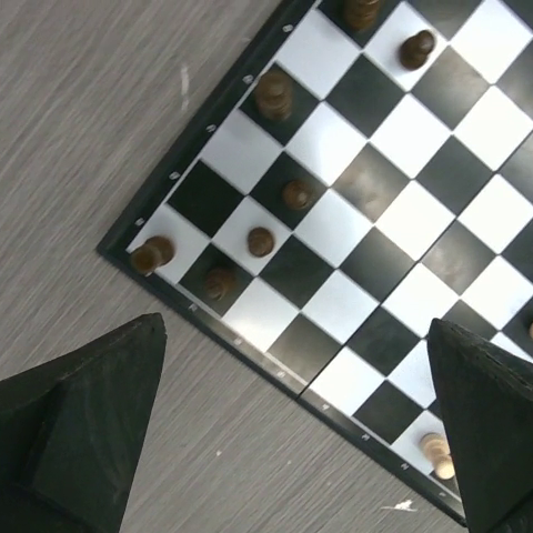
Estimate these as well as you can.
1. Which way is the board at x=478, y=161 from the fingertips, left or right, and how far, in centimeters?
Right: 9.7 centimeters
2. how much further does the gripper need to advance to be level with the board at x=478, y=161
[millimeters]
126 millimeters
